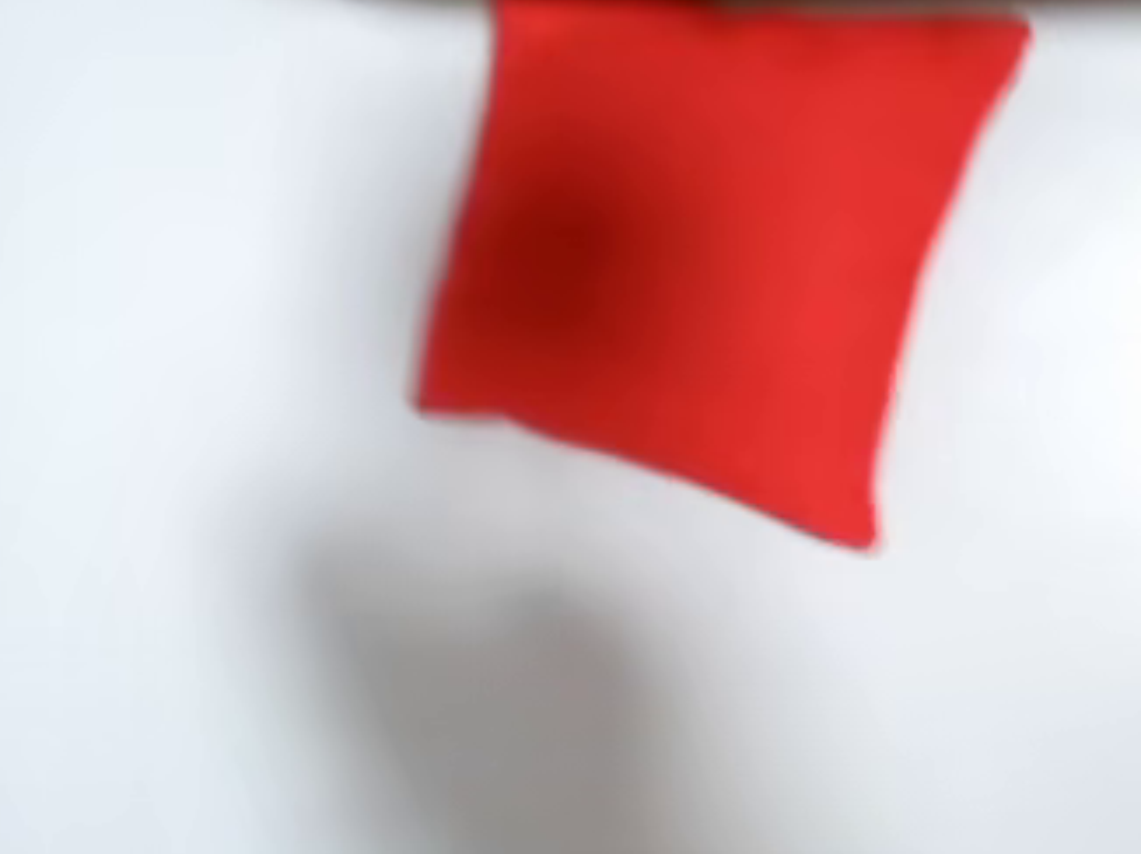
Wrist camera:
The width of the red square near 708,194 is seventy-four millimetres.
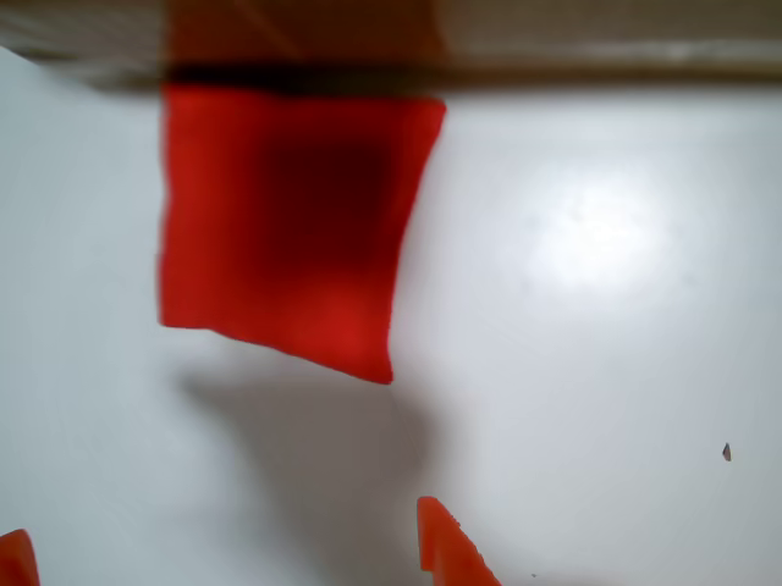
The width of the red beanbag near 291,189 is seventy-six millimetres.
